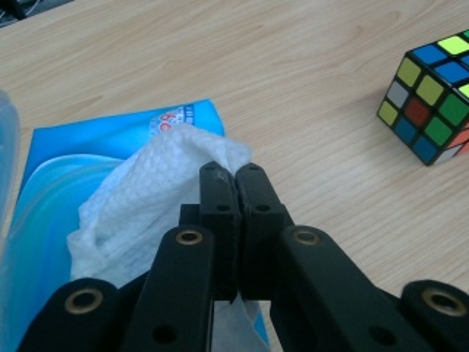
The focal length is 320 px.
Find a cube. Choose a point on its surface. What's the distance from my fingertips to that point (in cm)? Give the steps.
Where the fingertips would meet: pixel (226, 197), depth ≈ 11.4 cm
Cube: pixel (453, 91), depth ≈ 17.9 cm
Forward = object depth − fingertip depth = 17.9 − 11.4 = 6.5 cm
Right of the fingertips ≈ 13.4 cm
Down from the fingertips ≈ -5.5 cm
Straight-line distance = √(forward² + right² + down²) = √(6.5² + 13.4² + (-5.5)²) = 15.9 cm
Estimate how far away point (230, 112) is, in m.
0.266
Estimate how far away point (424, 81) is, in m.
0.193
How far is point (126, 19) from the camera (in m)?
0.365
